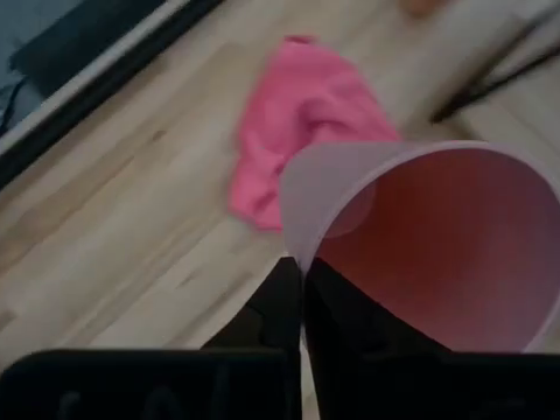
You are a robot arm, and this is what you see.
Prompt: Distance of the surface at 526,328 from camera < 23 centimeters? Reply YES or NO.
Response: YES.

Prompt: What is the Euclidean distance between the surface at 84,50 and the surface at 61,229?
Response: 19.6 centimeters or so.

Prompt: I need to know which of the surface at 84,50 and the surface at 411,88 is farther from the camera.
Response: It's the surface at 411,88.

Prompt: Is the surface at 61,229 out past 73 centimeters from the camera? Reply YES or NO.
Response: NO.

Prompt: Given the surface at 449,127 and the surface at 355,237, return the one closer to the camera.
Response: Closer: the surface at 355,237

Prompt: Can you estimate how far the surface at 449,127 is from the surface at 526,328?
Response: Around 40.2 centimeters.

